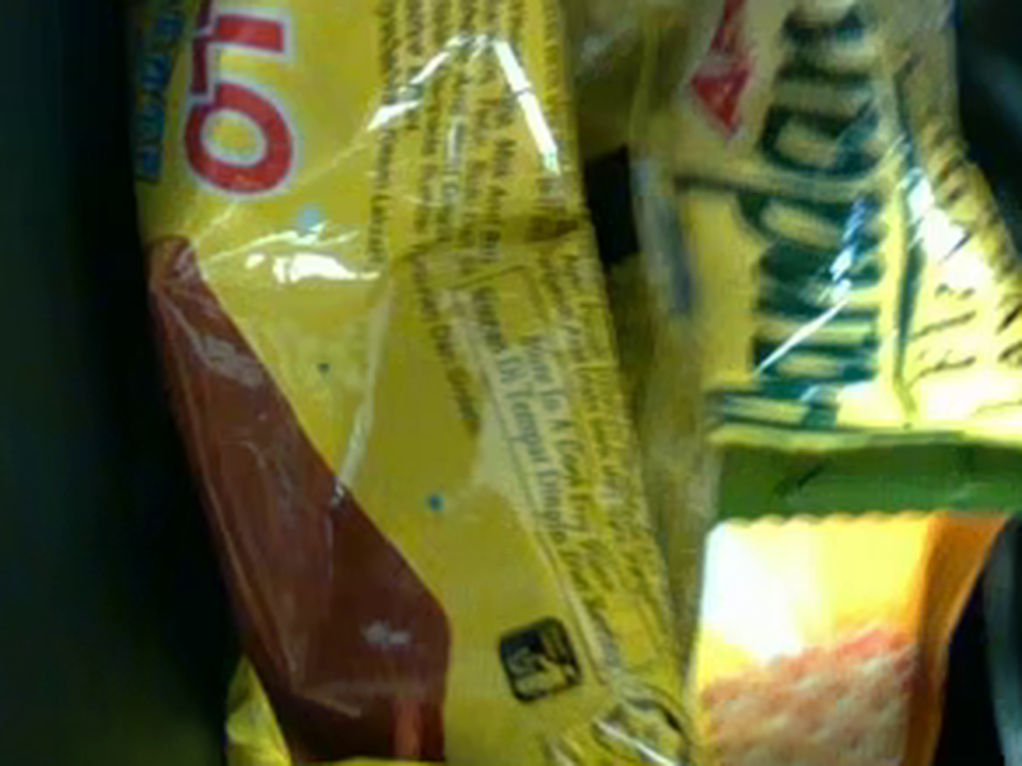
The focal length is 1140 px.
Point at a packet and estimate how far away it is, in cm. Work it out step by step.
Position in the image: (376, 295)
Opposite edges: (172, 405), (607, 333)
Apparent size = √((607 − 172)² + (405 − 333)²) = 441 px
True size ≈ 3.7 cm
Distance = focal length × true size ÷ apparent size = 1140 × 3.7 ÷ 441 = 9.6 cm
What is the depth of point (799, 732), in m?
0.122
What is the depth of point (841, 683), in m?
0.120
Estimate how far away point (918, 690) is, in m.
0.121
